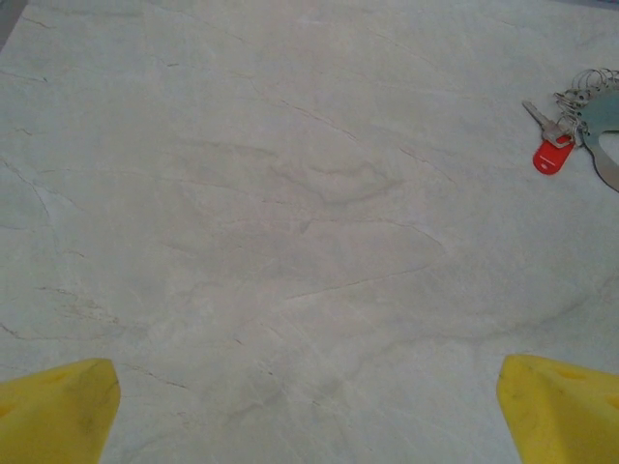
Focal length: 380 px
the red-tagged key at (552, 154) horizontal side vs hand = Right
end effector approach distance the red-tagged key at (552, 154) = 9.4 inches
